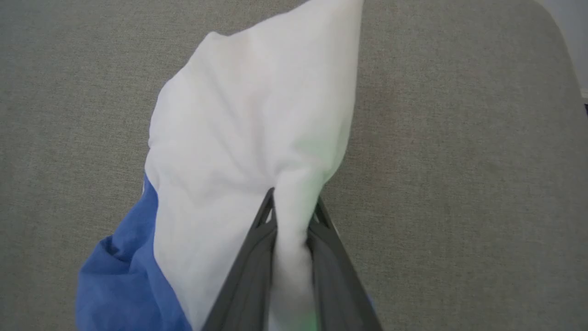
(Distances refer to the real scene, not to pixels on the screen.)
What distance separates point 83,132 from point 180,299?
0.179 meters

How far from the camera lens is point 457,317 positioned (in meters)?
0.158

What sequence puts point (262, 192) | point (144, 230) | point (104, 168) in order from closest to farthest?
1. point (262, 192)
2. point (144, 230)
3. point (104, 168)

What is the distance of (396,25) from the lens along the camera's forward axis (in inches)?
9.01

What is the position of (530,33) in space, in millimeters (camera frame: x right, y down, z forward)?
(263, -144, 234)

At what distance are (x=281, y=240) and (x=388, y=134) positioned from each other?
0.500ft

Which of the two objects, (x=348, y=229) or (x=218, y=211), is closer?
(x=218, y=211)

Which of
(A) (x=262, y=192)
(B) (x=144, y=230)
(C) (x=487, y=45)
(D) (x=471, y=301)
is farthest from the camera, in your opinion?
(C) (x=487, y=45)

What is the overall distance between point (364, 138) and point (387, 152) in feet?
0.070

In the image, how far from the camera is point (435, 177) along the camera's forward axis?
18.1 cm

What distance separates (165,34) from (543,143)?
0.371 metres

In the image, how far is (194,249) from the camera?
0.106m

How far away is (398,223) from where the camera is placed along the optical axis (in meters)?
0.173

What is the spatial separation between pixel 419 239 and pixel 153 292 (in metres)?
0.178

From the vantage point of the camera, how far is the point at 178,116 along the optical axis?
12.8cm

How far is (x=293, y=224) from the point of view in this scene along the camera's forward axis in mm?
75

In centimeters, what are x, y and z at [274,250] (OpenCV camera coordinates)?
(-0.6, 2.8, 7.4)

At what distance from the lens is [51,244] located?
17.4cm

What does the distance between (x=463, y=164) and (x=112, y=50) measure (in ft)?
1.118

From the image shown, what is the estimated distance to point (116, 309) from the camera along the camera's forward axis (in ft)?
0.375

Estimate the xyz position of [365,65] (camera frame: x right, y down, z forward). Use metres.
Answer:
(0.069, -0.092, 0.212)

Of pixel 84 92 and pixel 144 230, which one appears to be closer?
pixel 144 230
